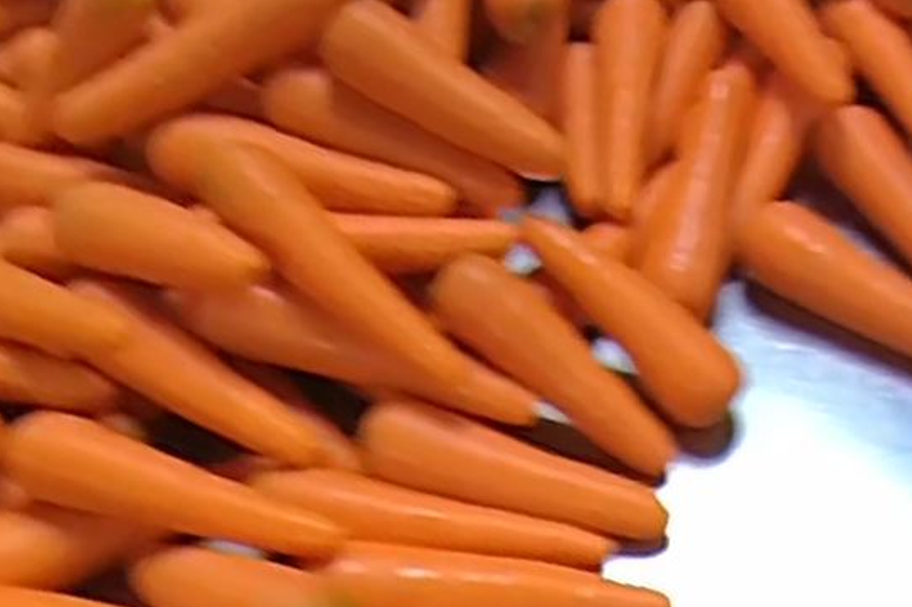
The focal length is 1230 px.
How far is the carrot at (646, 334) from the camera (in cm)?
65.6
